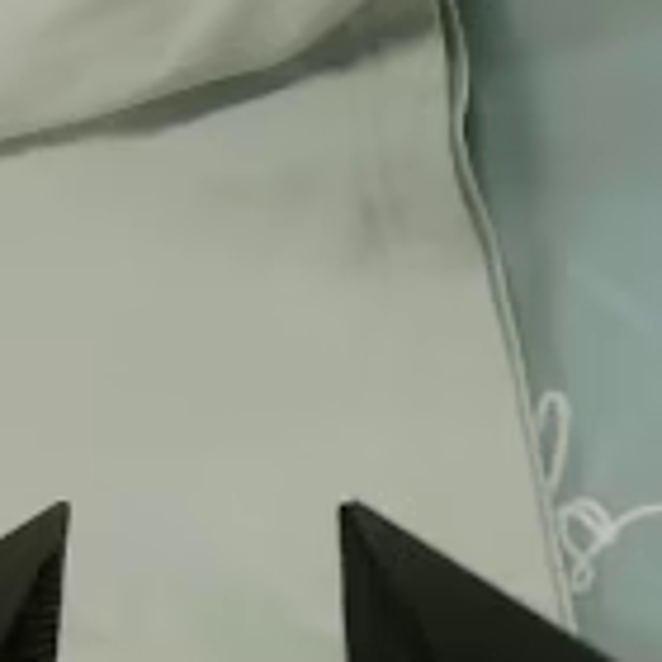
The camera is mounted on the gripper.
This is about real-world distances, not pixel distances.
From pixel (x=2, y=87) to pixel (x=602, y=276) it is 6.7 inches.
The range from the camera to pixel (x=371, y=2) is 9.2 inches.
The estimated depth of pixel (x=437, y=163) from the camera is 9.3 inches.
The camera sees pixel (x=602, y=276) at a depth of 8.8 inches.
